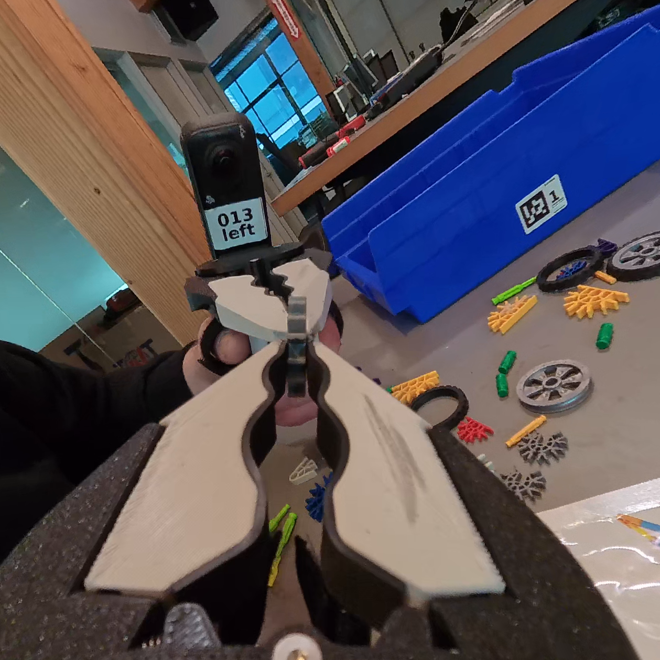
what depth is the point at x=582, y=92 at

Around 0.364 meters.

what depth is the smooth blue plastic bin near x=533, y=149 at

Around 0.370 meters.

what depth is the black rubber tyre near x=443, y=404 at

Around 0.294 meters.

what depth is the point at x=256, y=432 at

Around 0.095 meters.

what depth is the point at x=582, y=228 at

Around 0.385 meters.

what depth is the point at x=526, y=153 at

Around 0.371 meters.

